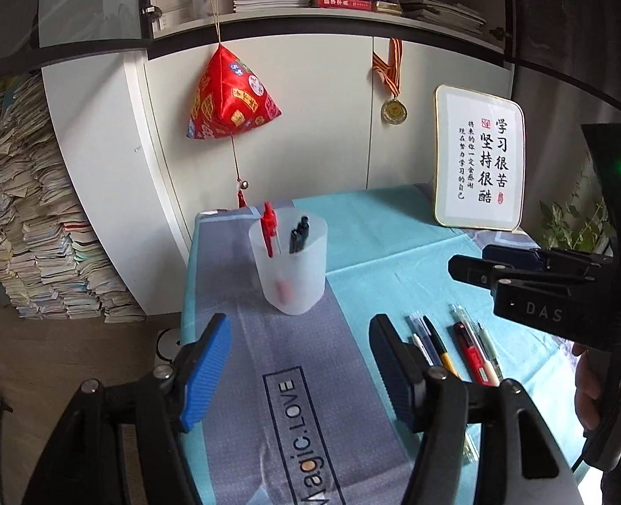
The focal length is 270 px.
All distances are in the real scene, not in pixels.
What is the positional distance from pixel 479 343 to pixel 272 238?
0.815 ft

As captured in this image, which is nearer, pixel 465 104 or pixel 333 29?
pixel 465 104

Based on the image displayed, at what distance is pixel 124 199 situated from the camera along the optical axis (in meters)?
0.53

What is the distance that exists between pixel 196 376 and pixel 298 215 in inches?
8.82

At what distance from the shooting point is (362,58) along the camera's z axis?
0.50 m

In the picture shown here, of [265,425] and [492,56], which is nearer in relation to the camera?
[265,425]

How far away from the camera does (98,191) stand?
0.49 metres

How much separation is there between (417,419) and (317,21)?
676mm

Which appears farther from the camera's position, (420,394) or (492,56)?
(492,56)

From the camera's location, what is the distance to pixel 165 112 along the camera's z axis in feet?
1.58

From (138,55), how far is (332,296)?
0.62 m

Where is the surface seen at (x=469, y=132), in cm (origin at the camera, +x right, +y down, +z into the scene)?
(26.5, -19.8, 35.9)

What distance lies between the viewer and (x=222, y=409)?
0.693ft

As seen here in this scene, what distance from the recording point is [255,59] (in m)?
0.46

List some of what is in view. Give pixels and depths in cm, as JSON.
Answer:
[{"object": "translucent plastic cup", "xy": [290, 267], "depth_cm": 24.8}, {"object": "red pen", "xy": [268, 227], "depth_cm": 21.2}, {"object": "cloth-covered table", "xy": [391, 236], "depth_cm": 39.5}]

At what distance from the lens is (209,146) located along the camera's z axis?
56.8cm

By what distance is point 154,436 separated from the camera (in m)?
0.05

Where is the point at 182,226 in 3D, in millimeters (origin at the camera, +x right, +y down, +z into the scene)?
(-355, -73, 688)
